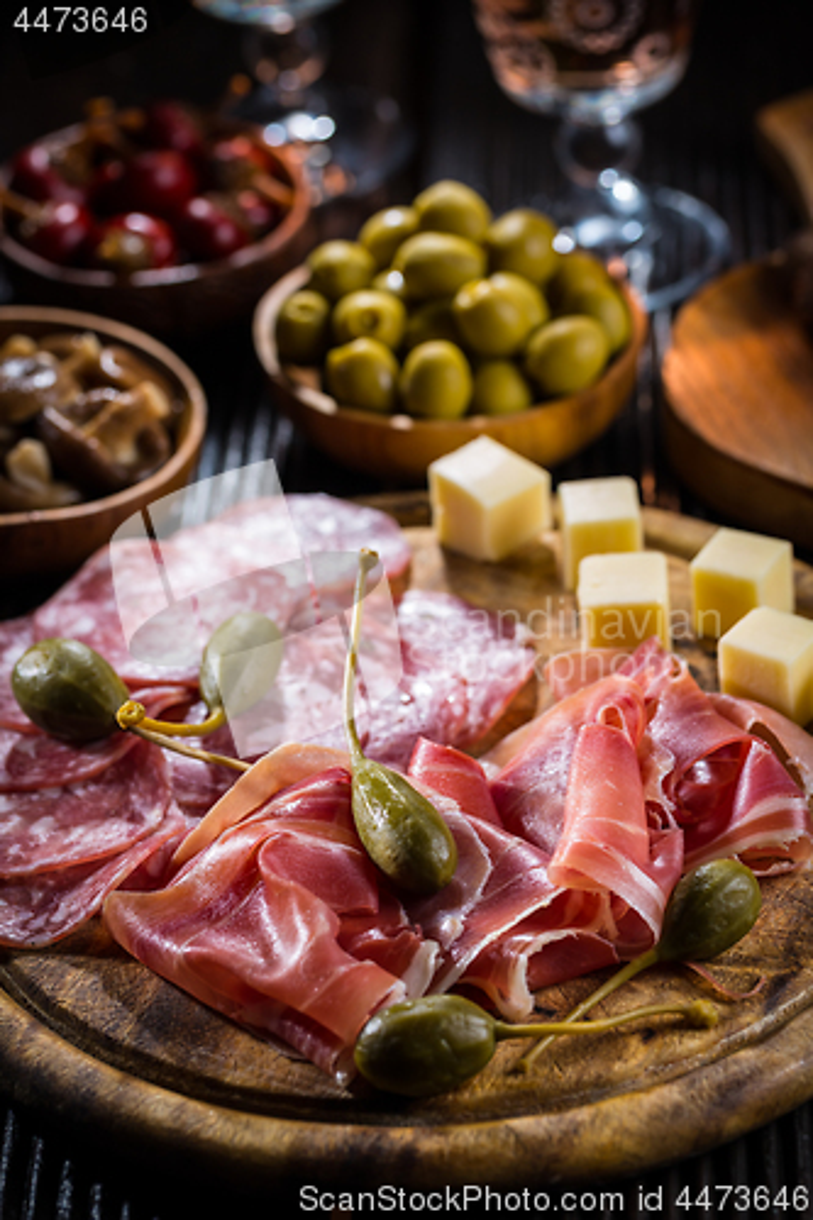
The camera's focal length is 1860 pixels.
Operator: How much is the width of the marinated mushroom at (111, 437)? (in centimeters) No need to be exact.
Robot: 3
Operator: What does the bowl of green olives at (450, 337) measure lengthwise? (in centimeters) No need to be exact.
Robot: 12
